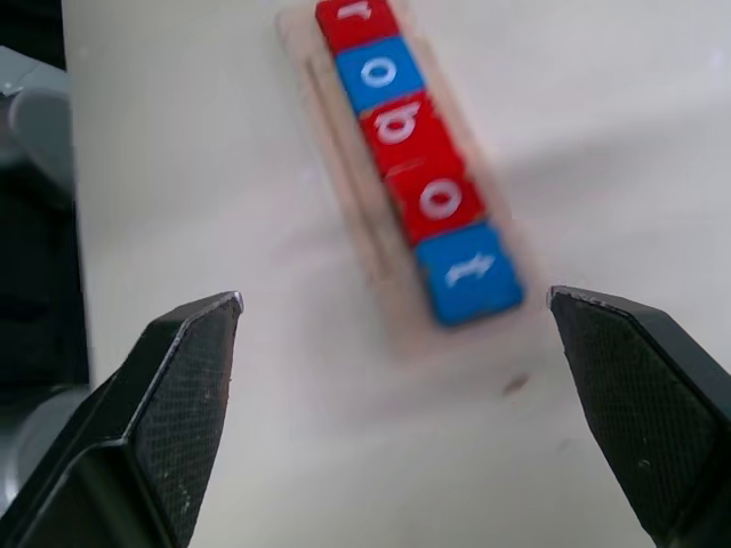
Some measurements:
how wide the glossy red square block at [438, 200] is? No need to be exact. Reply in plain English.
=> The estimated width of the glossy red square block at [438, 200] is 30 mm.
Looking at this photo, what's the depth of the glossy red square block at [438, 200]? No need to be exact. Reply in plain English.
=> Looking through the camera, the glossy red square block at [438, 200] is about 170 mm away.
